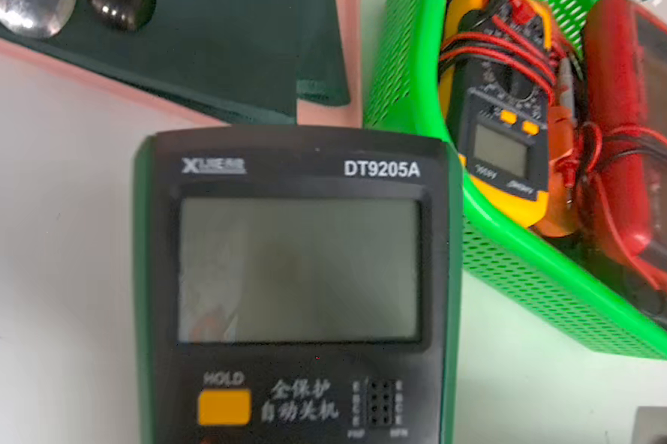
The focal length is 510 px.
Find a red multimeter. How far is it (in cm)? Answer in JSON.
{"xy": [648, 210], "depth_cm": 28.3}
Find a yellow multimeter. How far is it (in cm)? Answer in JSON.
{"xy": [498, 73], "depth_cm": 29.3}
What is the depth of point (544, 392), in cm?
39.8
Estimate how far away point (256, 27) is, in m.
0.297
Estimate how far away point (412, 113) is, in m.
0.240
